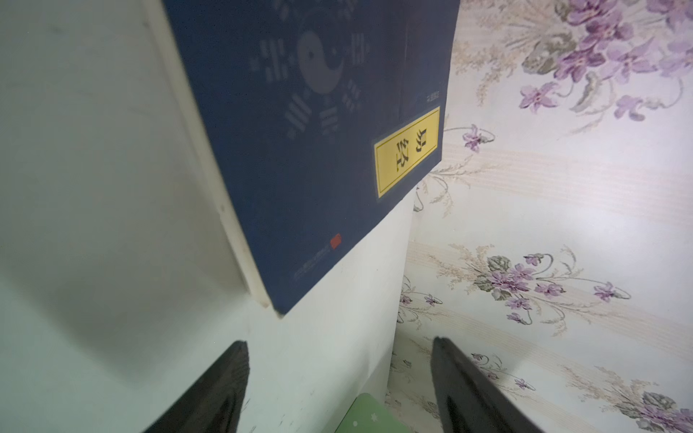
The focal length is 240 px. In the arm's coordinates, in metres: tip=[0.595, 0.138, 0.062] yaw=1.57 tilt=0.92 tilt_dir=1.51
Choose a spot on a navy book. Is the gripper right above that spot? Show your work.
Navy book: at (311, 84)
Spot straight below the gripper: (264, 290)
Gap right in the picture ≈ 0.026 m
Gap up in the picture ≈ 0.086 m
Picture right, in the arm's axes = (cos(yaw), sin(yaw)) = (cos(1.57), sin(1.57)) = (0.001, 1.000)
Picture up, in the arm's axes = (-sin(yaw), cos(yaw)) = (-1.000, 0.001)
Move = gap right × picture right + gap up × picture up = 0.026 × (0.001, 1.000) + 0.086 × (-1.000, 0.001) = (-0.086, 0.026) m
Target = tip + move = (0.595, 0.138) + (-0.086, 0.026) = (0.509, 0.164) m
Distance to move = √((-0.086)² + 0.026²) = 0.090 m
Lined up (within 0.02 m)? 0.090 ≥ 0.02, so no
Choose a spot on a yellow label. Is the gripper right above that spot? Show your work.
Yellow label: at (402, 149)
Spot straight below the gripper: (264, 290)
Gap right in the picture ≈ 0.100 m
Gap up in the picture ≈ 0.047 m
Picture right, in the arm's axes = (cos(yaw), sin(yaw)) = (cos(1.57), sin(1.57)) = (0.001, 1.000)
Picture up, in the arm's axes = (-sin(yaw), cos(yaw)) = (-1.000, 0.001)
Move = gap right × picture right + gap up × picture up = 0.100 × (0.001, 1.000) + 0.047 × (-1.000, 0.001) = (-0.047, 0.100) m
Target = tip + move = (0.595, 0.138) + (-0.047, 0.100) = (0.548, 0.238) m
Distance to move = √((-0.047)² + 0.100²) = 0.110 m
Lined up (within 0.02 m)? 0.110 ≥ 0.02, so no
